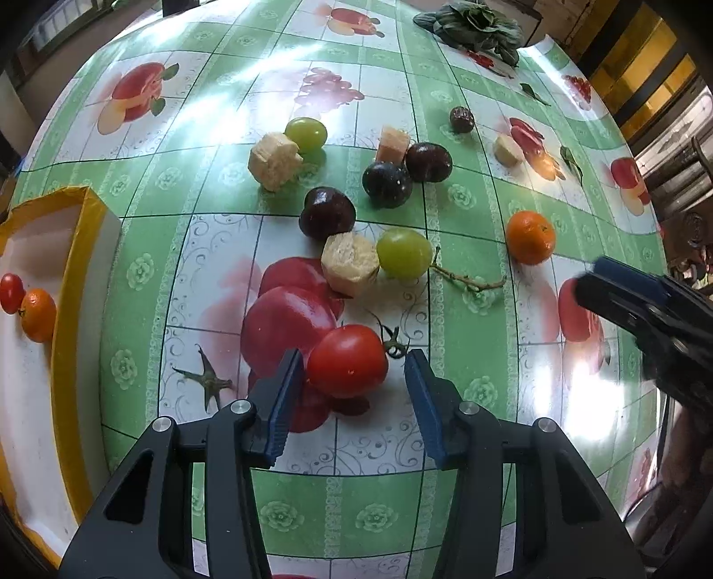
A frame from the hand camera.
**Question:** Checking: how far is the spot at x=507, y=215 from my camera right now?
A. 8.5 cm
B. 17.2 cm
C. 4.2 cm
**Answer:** B

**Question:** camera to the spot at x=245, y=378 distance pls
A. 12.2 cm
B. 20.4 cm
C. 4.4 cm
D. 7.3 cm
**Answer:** A

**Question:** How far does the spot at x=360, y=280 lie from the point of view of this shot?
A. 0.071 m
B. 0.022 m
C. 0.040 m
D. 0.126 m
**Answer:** D

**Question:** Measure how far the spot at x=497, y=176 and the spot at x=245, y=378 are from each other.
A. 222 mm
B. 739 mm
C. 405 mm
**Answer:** A

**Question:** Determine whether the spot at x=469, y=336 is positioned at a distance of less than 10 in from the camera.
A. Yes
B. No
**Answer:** A

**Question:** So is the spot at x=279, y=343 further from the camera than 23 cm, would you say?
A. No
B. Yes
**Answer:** A

